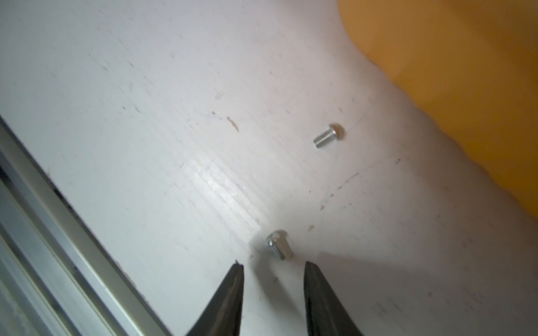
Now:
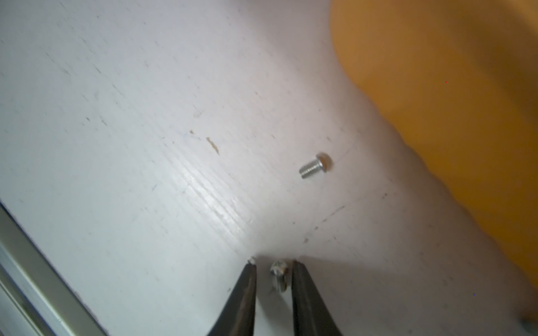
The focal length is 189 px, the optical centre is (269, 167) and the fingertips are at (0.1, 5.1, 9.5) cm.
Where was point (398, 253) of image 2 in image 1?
[413, 217]
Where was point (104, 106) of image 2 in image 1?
[137, 95]
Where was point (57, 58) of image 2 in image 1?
[98, 58]
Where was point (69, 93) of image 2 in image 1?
[108, 87]
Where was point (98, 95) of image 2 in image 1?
[132, 86]
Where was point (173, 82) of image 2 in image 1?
[195, 69]
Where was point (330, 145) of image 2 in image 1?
[342, 116]
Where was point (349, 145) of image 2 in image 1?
[361, 115]
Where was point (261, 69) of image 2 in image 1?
[275, 50]
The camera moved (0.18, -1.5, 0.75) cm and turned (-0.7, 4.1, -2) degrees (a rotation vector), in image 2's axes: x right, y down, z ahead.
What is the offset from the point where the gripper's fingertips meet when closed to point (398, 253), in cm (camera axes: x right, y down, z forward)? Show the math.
Same point in image 1: (413, 217)
Lens distortion: small
Corrected for the turn = (413, 217) rotated by (0.7, -4.1, 2) degrees = (391, 217)
Parallax in y = 217 − 253 = -36 px
Pixels from centre = 217 − 167 = 50 px
Depth = (focal length × move down − pixels from centre × move ahead) ÷ parallax = (189 × (-1.5) − 50 × 0.75) ÷ (-36) = (-283.5 − 37.5) ÷ (-36) = -321 ÷ (-36) = 8.9 cm
Right of the camera ≈ 6.1 cm
Down from the camera ≈ 3.8 cm
From the fingertips = (right, down, depth) − fingertips = (6.1, 3.8, 8.9) − (0.1, 5.1, 9.5) = (6.0, -1.3, -0.6) cm
Is that point where the fingertips would close? no
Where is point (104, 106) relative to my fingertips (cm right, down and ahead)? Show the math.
Same point in image 1: (137, 95)
Lens distortion: small, but non-square pixels can throw off triangulation
Estimated depth ≈ 10.5 cm
Right of the camera ≈ -9.2 cm
Down from the camera ≈ -3.2 cm
From the fingertips = (right, down, depth) − fingertips = (-9.2, -3.2, 10.5) − (0.1, 5.1, 9.5) = (-9.3, -8.3, 1.0) cm
Is that point where the fingertips would close? no
